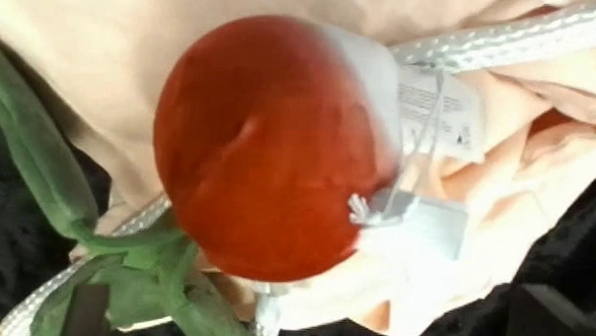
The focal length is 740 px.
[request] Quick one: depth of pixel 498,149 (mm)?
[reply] 288 millimeters
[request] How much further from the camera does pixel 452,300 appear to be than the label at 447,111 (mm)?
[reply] 81 millimeters
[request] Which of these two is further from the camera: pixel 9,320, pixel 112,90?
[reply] Pixel 9,320
